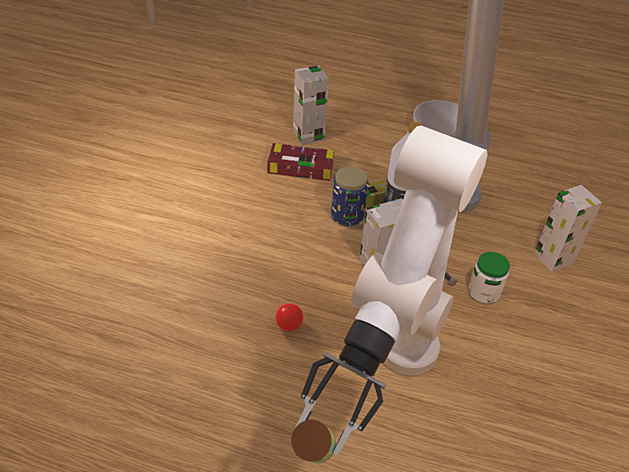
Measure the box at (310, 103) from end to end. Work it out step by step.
True size ≈ 21.9 cm
Edge pixels: (309, 143), (311, 67)
Size in the image = √((311 − 309)² + (143 − 67)²) = 76 px
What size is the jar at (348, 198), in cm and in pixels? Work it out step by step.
True size ≈ 14.7 cm
Edge pixels: (345, 225), (353, 167)
Size in the image = √((353 − 345)² + (225 − 167)²) = 59 px
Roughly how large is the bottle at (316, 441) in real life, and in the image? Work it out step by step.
True size ≈ 6.3 cm
Edge pixels: (291, 435), (334, 446)
Size in the image = √((334 − 291)² + (446 − 435)²) = 44 px
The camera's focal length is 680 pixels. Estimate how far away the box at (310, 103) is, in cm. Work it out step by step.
Distance = focal length × true size / size in the image = 680 × 21.9 / 76 = 195.9 cm
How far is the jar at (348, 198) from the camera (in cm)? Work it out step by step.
Distance = focal length × true size / size in the image = 680 × 14.7 / 59 = 169.4 cm
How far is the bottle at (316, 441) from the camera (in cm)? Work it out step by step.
Distance = focal length × true size / size in the image = 680 × 6.3 / 44 = 97.4 cm
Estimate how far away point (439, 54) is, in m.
2.36
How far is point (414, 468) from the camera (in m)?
1.27
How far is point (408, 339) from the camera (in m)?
1.37
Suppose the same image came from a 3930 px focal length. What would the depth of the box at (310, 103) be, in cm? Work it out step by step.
Distance = focal length × true size / size in the image = 3930 × 21.9 / 76 = 1132.5 cm
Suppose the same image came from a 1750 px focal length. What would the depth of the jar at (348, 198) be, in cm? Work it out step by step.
Distance = focal length × true size / size in the image = 1750 × 14.7 / 59 = 436.0 cm
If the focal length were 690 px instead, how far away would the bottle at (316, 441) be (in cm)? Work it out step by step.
Distance = focal length × true size / size in the image = 690 × 6.3 / 44 = 98.8 cm
